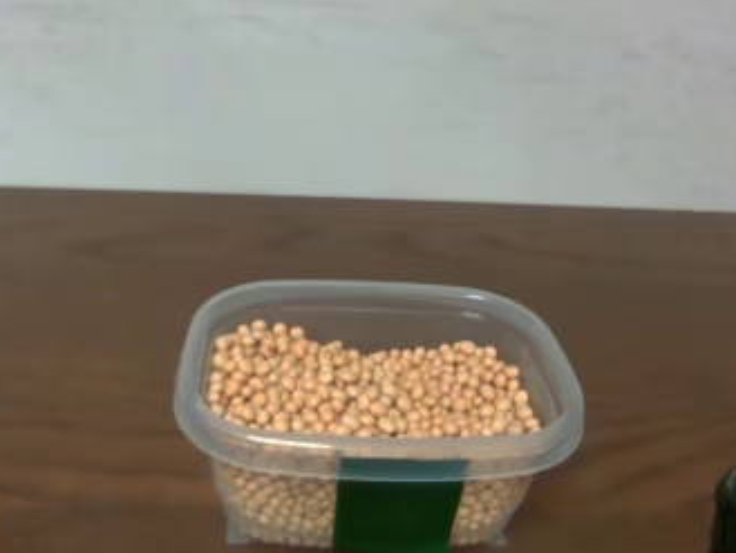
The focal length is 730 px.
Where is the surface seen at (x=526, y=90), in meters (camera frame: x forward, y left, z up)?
(0.599, -0.127, 0.149)

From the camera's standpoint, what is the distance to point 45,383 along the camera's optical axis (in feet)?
1.247

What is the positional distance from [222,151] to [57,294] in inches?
7.76

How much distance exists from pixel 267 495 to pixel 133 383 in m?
0.149

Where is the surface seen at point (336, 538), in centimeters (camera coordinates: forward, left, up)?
(29.0, 1.3, -10.6)

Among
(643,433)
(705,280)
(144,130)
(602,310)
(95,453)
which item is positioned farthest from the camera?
(144,130)

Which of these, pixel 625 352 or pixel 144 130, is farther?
pixel 144 130

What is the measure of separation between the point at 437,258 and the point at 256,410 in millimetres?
282

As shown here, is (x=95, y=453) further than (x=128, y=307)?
No

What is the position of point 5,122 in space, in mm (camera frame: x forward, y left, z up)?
(566, 289, 123)

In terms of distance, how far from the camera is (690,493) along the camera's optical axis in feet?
1.145

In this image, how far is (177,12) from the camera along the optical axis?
54.2 centimetres

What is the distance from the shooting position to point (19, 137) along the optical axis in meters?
0.573

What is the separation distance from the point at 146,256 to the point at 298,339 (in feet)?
0.712

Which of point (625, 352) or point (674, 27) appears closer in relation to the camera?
point (625, 352)

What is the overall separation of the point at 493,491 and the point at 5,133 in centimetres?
49.0

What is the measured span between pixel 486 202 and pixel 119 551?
0.445 meters

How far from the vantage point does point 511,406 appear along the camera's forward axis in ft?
1.035

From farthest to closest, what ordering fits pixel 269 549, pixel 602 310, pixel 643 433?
pixel 602 310 → pixel 643 433 → pixel 269 549

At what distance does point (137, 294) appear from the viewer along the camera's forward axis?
0.466 meters

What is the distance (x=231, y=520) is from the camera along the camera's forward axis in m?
0.309

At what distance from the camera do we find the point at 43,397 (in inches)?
14.60

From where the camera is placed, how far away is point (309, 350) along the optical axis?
0.336 metres
